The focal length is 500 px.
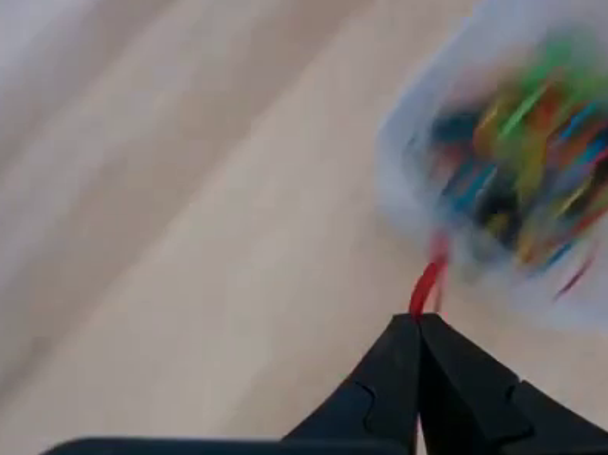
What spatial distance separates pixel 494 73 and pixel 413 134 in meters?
0.068

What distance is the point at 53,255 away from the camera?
0.288 m

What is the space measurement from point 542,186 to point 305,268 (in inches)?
5.71

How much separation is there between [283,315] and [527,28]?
238 mm

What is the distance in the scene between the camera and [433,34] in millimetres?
314

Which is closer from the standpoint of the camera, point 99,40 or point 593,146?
point 593,146

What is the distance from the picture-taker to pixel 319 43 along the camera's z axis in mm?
314

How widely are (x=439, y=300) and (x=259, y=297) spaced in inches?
3.97

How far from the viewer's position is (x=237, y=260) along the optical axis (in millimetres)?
284

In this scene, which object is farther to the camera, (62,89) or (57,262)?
(62,89)

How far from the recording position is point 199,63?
1.028 feet

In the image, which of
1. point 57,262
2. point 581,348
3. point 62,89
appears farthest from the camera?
point 62,89

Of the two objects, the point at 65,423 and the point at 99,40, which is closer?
the point at 65,423

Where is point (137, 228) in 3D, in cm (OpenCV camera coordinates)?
(-9.2, 0.1, 29.0)

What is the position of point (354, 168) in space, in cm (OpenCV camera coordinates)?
(3.0, -3.5, 29.4)

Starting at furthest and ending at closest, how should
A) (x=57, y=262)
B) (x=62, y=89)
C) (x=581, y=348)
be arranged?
(x=62, y=89), (x=57, y=262), (x=581, y=348)

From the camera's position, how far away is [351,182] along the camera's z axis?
29.2cm

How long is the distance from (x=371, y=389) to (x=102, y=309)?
243mm

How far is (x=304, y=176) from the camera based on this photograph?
0.294 metres

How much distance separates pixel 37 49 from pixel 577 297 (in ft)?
1.153

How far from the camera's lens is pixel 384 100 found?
30.4cm

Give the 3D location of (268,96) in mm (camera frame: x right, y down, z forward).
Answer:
(-20, -79, 307)

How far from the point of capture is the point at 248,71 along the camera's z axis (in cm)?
31.1
